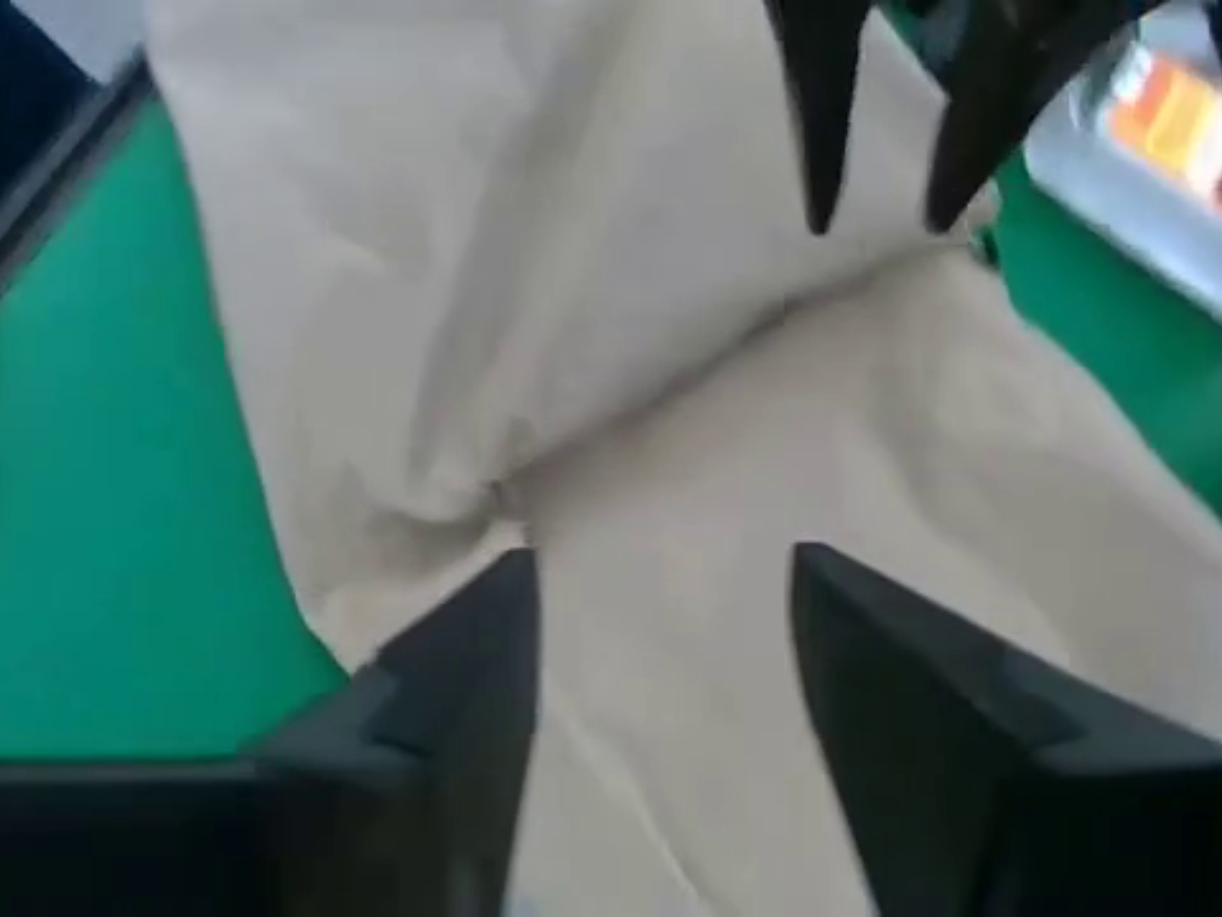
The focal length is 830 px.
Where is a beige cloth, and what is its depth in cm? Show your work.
Location: (492, 169)
Opposite edges: (281, 548), (978, 267)
Size in pixels = sqrt((978 - 281)^2 + (548 - 267)^2) = 752 px
True size: about 26.9 cm
Depth = focal length * true size / size in pixels = 830 * 26.9 / 752 = 29.7 cm
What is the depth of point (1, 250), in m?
0.295
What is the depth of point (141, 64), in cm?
33.4
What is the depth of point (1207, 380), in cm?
39.1
